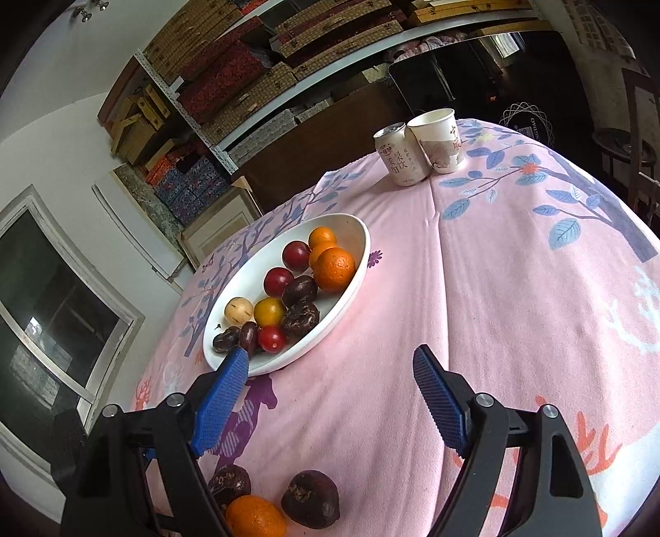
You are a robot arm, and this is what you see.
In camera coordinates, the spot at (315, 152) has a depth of 1.065 meters.
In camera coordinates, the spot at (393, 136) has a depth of 0.310 meters.
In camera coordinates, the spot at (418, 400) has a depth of 0.152 meters.
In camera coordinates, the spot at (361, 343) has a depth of 0.218 meters.
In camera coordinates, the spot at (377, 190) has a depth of 0.404 meters.
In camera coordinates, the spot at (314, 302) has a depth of 0.284 meters.
